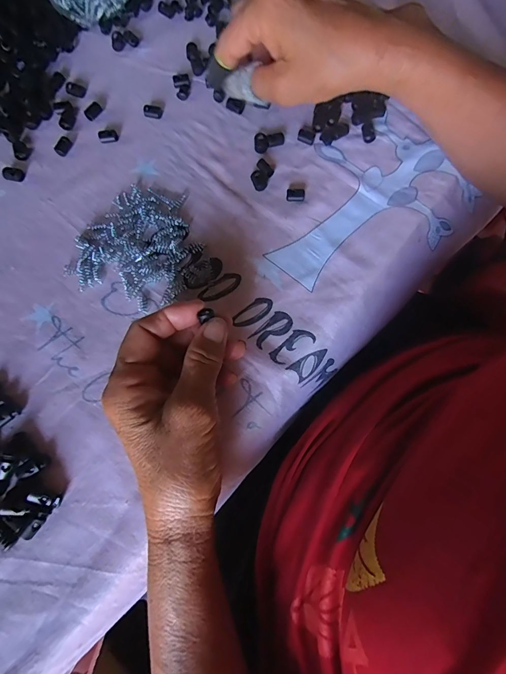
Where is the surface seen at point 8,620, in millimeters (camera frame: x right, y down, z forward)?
(-154, 179, 222)

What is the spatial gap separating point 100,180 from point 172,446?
24.5cm

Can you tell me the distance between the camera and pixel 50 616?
0.222 m

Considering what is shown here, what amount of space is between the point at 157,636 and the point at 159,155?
34.1 centimetres

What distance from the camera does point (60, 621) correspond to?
0.719 feet

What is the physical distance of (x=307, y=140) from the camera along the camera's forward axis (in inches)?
12.24

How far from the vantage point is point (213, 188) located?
30.2 cm

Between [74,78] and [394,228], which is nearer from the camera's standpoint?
[394,228]

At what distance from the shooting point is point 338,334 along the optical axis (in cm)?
27.4

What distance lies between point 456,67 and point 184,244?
0.728 ft

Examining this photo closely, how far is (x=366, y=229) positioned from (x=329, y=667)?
293mm

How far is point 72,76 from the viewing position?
331mm

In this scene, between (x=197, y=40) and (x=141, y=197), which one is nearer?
(x=141, y=197)

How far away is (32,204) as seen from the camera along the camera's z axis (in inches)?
11.77

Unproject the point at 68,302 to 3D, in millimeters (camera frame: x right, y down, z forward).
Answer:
(-145, -27, 277)

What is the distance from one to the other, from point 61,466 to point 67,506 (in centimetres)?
2.7

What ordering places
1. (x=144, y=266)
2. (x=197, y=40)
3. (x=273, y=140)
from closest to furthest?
(x=144, y=266)
(x=273, y=140)
(x=197, y=40)

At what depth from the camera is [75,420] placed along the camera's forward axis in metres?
0.253

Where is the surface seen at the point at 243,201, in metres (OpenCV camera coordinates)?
(-0.008, -0.115, 0.299)

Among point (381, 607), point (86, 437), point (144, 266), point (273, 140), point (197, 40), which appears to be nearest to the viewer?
point (381, 607)

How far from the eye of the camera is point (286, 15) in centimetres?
22.7

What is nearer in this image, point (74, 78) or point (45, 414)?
point (45, 414)

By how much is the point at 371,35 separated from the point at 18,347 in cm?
32.5
